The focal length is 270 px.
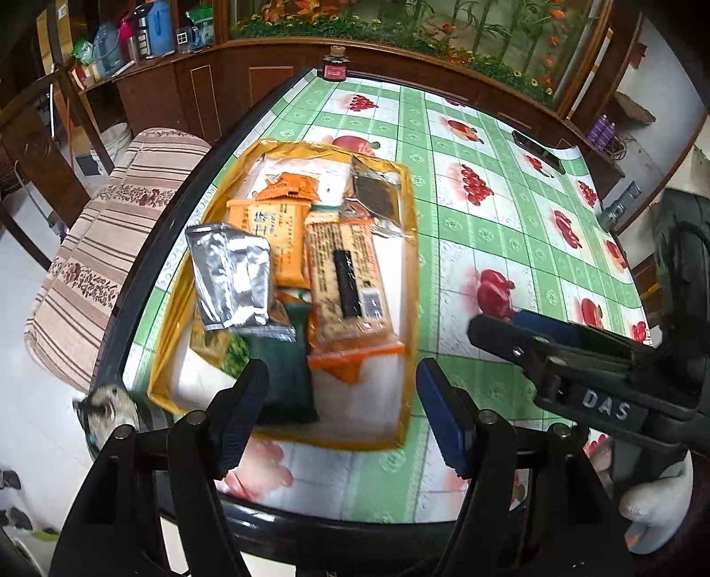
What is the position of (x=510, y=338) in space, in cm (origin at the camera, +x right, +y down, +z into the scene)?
(8.1, 2.3, 11.2)

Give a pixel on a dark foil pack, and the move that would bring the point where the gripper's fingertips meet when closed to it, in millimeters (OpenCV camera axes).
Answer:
(377, 192), offset (38, -138, 143)

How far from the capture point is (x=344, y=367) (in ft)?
0.67

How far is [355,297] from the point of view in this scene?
202mm

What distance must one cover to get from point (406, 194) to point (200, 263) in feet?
0.70

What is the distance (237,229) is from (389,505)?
247 millimetres

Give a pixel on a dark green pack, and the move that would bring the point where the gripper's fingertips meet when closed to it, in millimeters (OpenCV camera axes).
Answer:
(284,373), offset (-41, 24, 56)

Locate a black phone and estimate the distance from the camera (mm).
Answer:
(537, 150), 478 mm

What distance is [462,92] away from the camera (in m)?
0.98

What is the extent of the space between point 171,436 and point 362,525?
18.0 cm

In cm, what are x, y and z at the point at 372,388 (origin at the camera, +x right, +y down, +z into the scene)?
(2.5, 7.7, 20.8)

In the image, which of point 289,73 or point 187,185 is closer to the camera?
point 187,185

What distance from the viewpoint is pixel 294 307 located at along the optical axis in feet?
0.67

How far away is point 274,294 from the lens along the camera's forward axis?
0.662 feet

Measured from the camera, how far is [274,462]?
176 mm

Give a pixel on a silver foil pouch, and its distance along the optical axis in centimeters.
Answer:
(231,277), 18.2 centimeters

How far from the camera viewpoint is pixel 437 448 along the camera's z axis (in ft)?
0.63

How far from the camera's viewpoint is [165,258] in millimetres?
235

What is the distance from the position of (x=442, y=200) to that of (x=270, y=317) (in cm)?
26.9

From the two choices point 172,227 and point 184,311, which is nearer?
point 184,311

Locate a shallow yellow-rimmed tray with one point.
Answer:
(410, 284)

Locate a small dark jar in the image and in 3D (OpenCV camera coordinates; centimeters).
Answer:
(335, 66), at (-1.3, -50.1, 46.0)

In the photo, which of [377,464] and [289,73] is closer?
[377,464]
